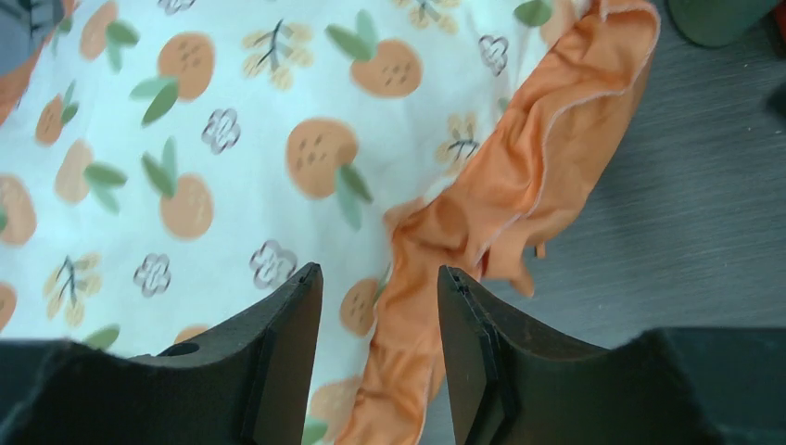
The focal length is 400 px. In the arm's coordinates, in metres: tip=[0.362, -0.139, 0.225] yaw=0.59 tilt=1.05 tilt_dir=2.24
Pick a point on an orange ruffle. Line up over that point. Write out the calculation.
Orange ruffle: at (514, 199)
Where the gripper would land: (408, 281)
Offset right in the picture ≈ 0.066 m
Offset up in the picture ≈ 0.048 m
Picture right, in the arm's axes = (cos(yaw), sin(yaw)) = (cos(0.59), sin(0.59)) = (0.831, 0.556)
Picture up, in the arm's axes = (-sin(yaw), cos(yaw)) = (-0.556, 0.831)
Move = offset right * picture right + offset up * picture up = 0.066 * (0.831, 0.556) + 0.048 * (-0.556, 0.831) = (0.028, 0.077) m
Target = tip + move = (0.362, -0.139) + (0.028, 0.077) = (0.390, -0.062) m
Distance to move = sqrt(0.028^2 + 0.077^2) = 0.082 m
Lined up before moving (within 0.02 m)? 0.082 >= 0.02, so no
